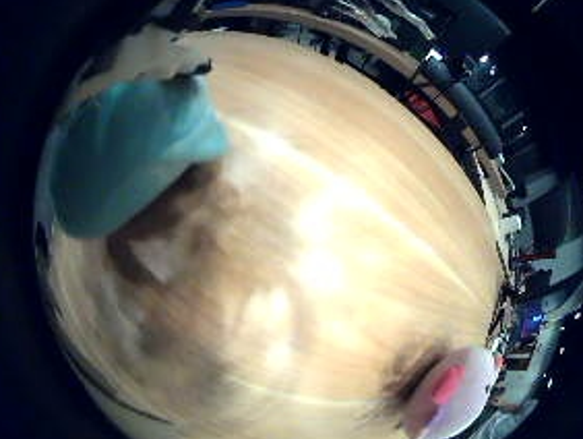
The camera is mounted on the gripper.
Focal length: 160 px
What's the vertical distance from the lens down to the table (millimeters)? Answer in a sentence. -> The camera is at 100mm.
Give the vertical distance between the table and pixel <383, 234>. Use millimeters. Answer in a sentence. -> Its height is 0mm.
